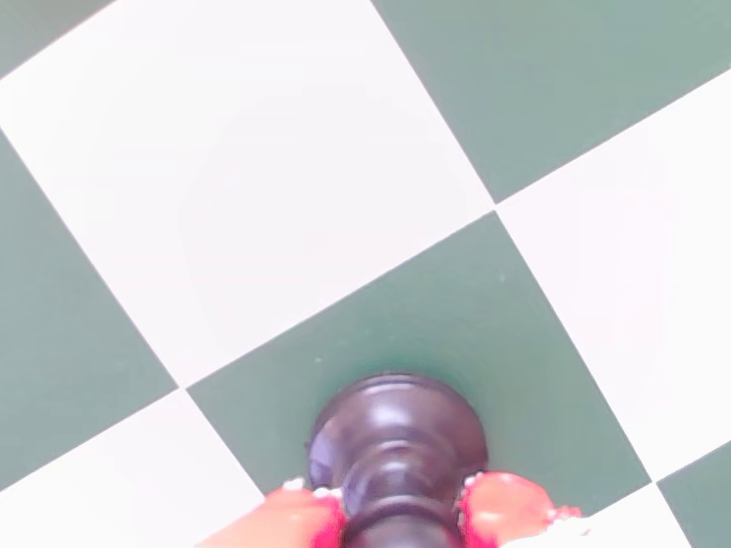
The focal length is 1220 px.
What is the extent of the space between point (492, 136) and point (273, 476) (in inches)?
1.67

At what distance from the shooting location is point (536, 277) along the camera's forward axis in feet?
0.393

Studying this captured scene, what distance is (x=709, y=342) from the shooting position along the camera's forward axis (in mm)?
122

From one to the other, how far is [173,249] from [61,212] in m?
0.012

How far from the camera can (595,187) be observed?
117mm

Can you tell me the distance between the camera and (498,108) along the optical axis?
114mm

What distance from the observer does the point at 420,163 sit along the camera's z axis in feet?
0.380

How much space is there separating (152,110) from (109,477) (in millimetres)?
40

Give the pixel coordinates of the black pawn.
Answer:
(398, 502)

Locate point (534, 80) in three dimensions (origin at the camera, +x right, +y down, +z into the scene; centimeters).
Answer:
(1.6, -1.8, 11.3)

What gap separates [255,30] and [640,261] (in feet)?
0.144

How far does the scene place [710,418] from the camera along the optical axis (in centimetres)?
12.5

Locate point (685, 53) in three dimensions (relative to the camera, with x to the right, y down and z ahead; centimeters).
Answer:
(3.1, -2.1, 11.2)

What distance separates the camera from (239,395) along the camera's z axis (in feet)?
0.405

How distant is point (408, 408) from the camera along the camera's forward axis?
117 millimetres
